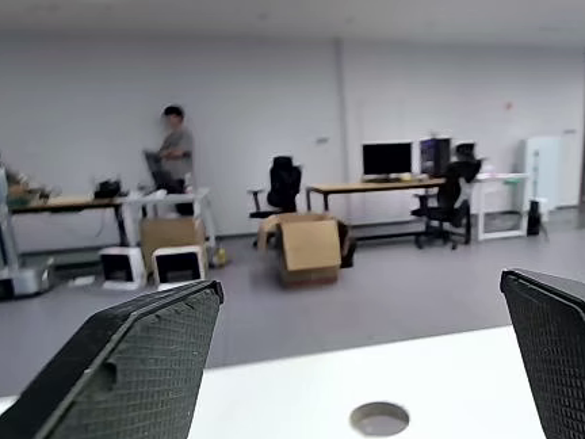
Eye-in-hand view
From this vantage point, how far off is the surface at <142, 396> (cm)? 6.8
Give the depth of the surface at <570, 362> relative to the camera. In cm, please. 6.3
I want to know how far the surface at <104, 352> is from the surface at <142, 361>. In cm, please. 0.8
How much distance separates the camera from the surface at <130, 427> (cm)? 6.4
From this vantage point, how far off is the surface at <565, 355> (cm)? 6.5
How much distance separates the camera from the surface at <104, 352> (cm)? 6.2
i need the depth for the surface at <142, 361>
In cm, please. 6.8
